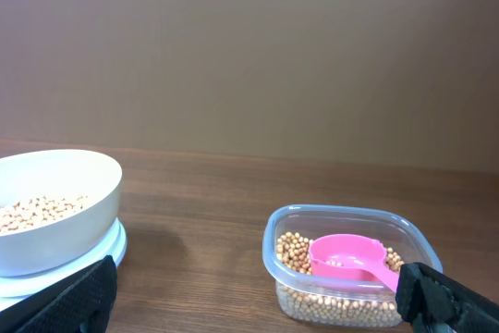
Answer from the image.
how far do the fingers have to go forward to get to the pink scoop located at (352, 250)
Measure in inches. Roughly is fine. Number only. 7
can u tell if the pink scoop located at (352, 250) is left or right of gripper right
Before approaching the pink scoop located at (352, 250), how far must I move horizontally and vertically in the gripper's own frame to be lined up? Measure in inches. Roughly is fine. right 4, down 6
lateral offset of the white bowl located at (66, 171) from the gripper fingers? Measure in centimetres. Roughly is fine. left 24
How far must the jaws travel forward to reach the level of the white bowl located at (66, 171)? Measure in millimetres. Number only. 258
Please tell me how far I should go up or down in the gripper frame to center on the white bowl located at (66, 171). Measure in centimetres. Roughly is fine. down 9
